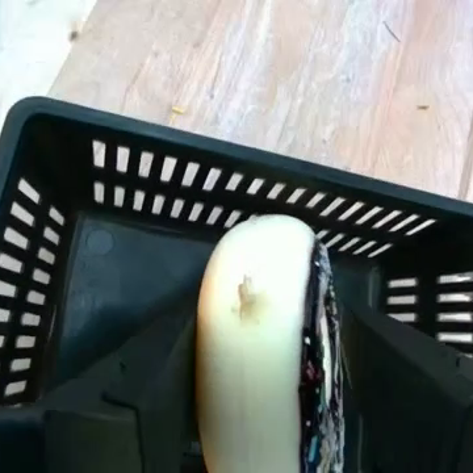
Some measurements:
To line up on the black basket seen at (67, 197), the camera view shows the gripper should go up.
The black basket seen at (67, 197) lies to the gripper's left.
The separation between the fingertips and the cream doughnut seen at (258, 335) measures 0.9 in.
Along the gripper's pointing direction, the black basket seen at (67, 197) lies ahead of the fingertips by 2.0 in.
